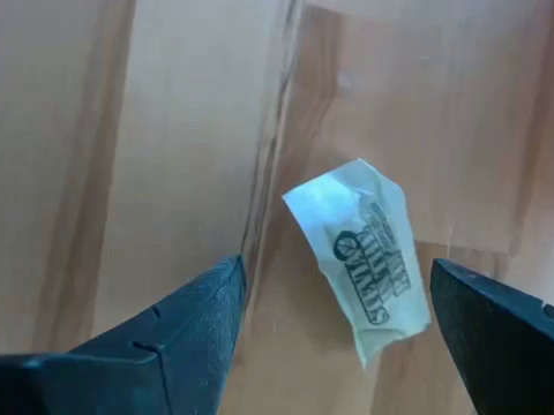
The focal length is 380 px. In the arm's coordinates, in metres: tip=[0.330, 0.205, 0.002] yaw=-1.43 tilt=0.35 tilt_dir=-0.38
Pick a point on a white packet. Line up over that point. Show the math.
White packet: at (364, 268)
Where the gripper would land: (341, 273)
Gap right in the image: about 0.006 m
Gap up in the image: about 0.001 m
Image right, in the arm's axes = (cos(yaw), sin(yaw)) = (cos(-1.43), sin(-1.43)) = (0.140, -0.990)
Image up, in the arm's axes = (-sin(yaw), cos(yaw)) = (0.990, 0.140)
Move = gap right * image right + gap up * image up = 0.006 * (0.140, -0.990) + 0.001 * (0.990, 0.140) = (0.002, -0.006) m
Target = tip + move = (0.330, 0.205) + (0.002, -0.006) = (0.332, 0.199) m
Distance to move = sqrt(0.002^2 + (-0.006)^2) = 0.006 m
Lined up already (within 0.02 m)? 0.006 < 0.02, so yes
